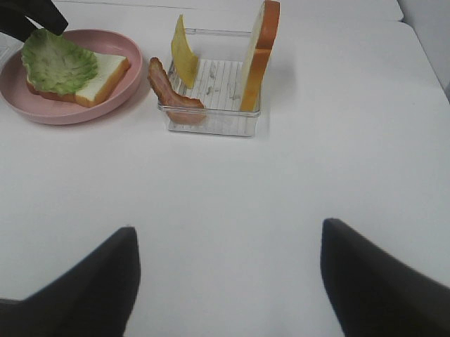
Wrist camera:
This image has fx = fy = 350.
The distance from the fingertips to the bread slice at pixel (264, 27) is 0.345 m.
